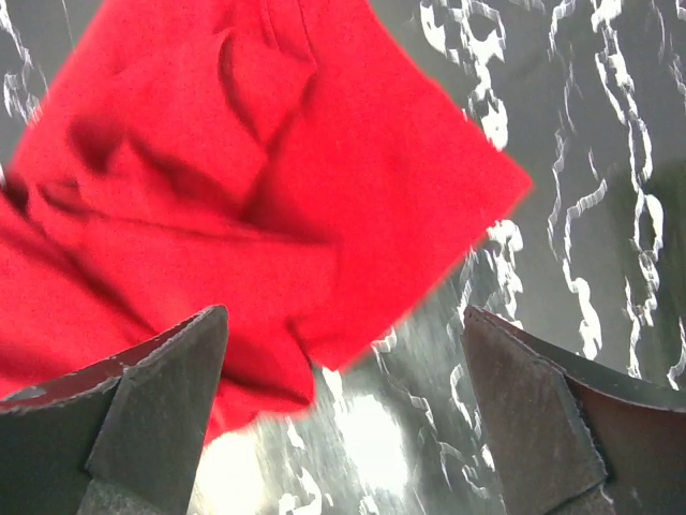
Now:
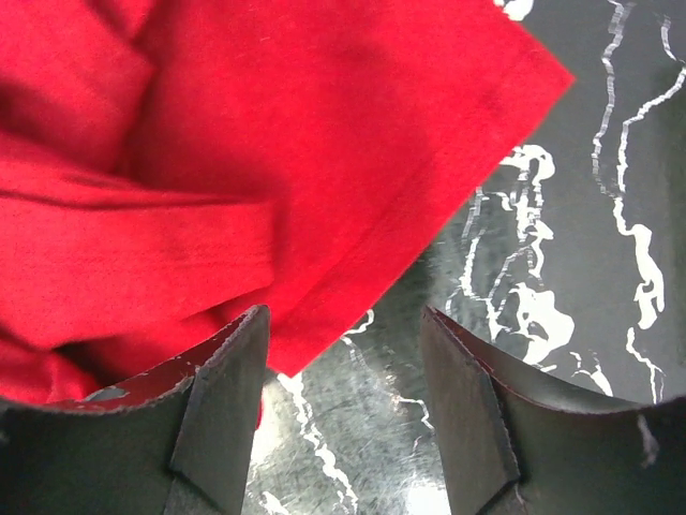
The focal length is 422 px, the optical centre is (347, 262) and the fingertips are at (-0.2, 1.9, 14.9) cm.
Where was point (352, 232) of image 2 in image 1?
[386, 271]
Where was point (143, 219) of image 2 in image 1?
[249, 249]
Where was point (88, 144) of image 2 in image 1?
[226, 202]
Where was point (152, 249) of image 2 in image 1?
[253, 271]
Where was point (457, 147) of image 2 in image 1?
[457, 220]
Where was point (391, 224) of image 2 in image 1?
[412, 268]
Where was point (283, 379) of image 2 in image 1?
[325, 372]
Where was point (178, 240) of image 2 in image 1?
[269, 266]
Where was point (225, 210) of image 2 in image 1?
[304, 249]
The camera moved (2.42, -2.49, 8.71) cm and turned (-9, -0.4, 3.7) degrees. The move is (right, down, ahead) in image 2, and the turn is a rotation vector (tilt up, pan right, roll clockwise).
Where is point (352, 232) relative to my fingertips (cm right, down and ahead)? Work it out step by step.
Same point in image 1: (386, 271)
Lens distortion: small
With the camera's turn undone = (386, 271) rotated by (9, 0.4, -3.7) degrees = (388, 202)
Shift in x = 388 - 352 = 36 px
Pixels from centre = 388 - 347 = 41 px
Depth = (focal length × move right - pixels from centre × move ahead) / shift = (422 × 2.42 - 41 × 8.71) / 36 = (1021.24 - 357.11) / 36 = 664.13 / 36 = 18.4 cm
Right of the camera = (x - centre x) × depth / focal length = (352 - 347) × 18.4 / 422 = 0.2 cm
Down from the camera = (y - centre y) × depth / focal length = (232 - 262) × 18.4 / 422 = -1.3 cm
From the fingertips = (right, down, depth) - fingertips = (0.2, -1.3, 18.4) - (-0.2, 1.9, 14.9) = (0.4, -3.2, 3.5) cm
Between the fingers? no
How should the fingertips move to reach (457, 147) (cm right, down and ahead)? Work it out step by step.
Same point in image 1: (457, 220)
Lens distortion: small
With the camera's turn undone = (457, 220) rotated by (9, 0.4, -3.7) degrees = (458, 144)
Shift in y = 144 - 147 = -3 px, too small to triangulate
Depth ≈ 18.2 cm
Right of the camera = (x - centre x) × depth / focal length = (457 - 347) × 18.2 / 422 = 4.7 cm
Down from the camera = (y - centre y) × depth / focal length = (147 - 262) × 18.2 / 422 = -5.0 cm
From the fingertips = (right, down, depth) - fingertips = (4.7, -5.0, 18.2) - (-0.2, 1.9, 14.9) = (4.9, -6.9, 3.3) cm
Between the fingers? no
